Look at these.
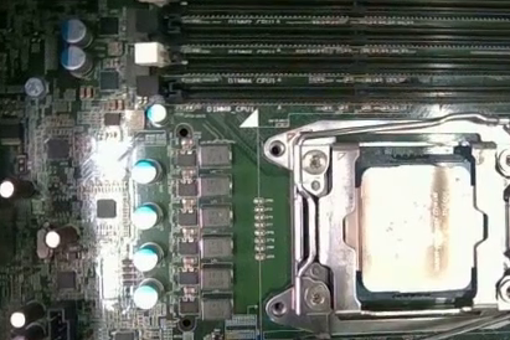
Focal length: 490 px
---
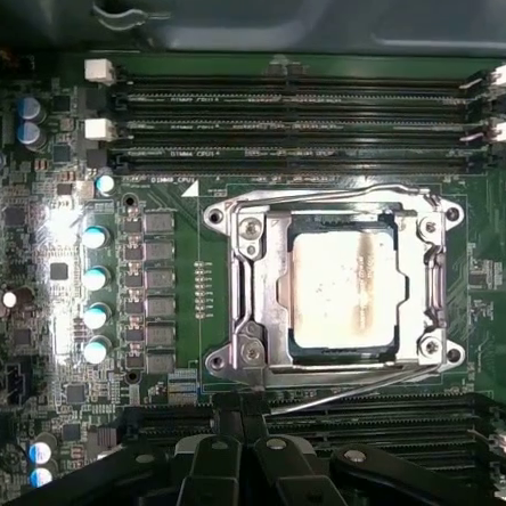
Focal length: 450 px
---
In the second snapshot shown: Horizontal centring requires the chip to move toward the left.
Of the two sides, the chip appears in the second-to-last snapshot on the right.
